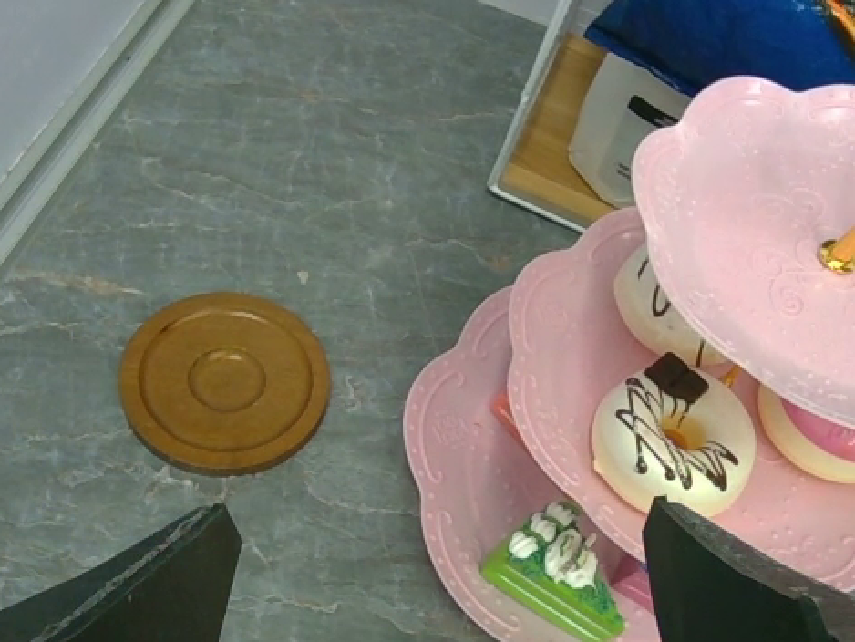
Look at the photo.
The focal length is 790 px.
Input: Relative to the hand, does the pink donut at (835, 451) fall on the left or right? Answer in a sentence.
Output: From the hand's current position, the pink donut at (835, 451) is to the right.
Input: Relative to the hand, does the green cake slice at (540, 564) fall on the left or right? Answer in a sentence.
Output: From the hand's current position, the green cake slice at (540, 564) is to the right.
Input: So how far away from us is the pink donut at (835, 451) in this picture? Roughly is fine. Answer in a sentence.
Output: From the viewpoint of this photo, the pink donut at (835, 451) is 33 cm away.
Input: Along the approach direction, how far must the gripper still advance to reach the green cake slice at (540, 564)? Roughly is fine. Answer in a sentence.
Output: Along the tool axis, the green cake slice at (540, 564) sits beyond the tool tip by 11 cm.
